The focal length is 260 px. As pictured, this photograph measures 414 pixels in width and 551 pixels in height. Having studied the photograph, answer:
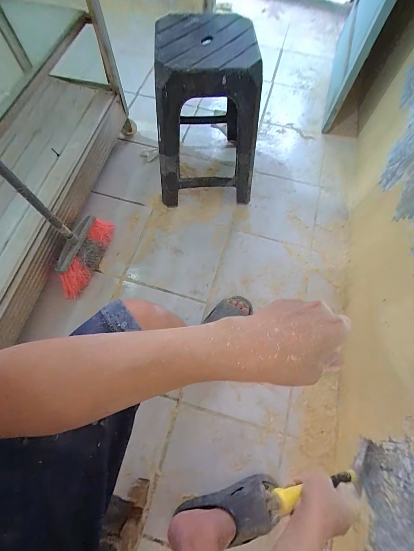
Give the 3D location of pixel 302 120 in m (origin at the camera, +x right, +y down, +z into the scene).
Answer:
(0.450, -0.733, 1.229)

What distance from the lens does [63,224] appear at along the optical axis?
0.745 m

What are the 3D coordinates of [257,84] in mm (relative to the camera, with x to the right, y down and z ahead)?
(131, -492, 669)

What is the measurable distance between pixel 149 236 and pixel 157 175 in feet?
1.075

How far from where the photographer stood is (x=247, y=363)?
20.4cm

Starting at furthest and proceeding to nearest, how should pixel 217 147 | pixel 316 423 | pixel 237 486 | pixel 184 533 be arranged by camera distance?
pixel 217 147, pixel 316 423, pixel 237 486, pixel 184 533

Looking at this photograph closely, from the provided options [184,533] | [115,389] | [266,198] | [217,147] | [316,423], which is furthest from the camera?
[217,147]

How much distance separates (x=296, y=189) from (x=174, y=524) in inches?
44.37

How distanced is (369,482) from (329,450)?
0.153 metres

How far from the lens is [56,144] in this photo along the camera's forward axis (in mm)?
858

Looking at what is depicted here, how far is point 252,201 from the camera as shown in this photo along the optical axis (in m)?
1.043

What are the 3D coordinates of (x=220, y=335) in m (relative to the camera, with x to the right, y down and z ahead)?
(0.011, 0.050, 0.218)

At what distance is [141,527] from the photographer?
63.5 centimetres

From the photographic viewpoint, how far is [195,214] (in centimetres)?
97.9

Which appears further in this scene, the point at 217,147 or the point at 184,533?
the point at 217,147

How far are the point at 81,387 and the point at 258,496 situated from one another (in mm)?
620

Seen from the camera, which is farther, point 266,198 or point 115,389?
point 266,198

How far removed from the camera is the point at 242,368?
204mm

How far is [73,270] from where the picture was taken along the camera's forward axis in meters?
0.797

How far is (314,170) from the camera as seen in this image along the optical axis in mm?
1127

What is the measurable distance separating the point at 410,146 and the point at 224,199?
579 mm

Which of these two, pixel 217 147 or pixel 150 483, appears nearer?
pixel 150 483

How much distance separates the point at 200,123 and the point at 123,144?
0.347 m
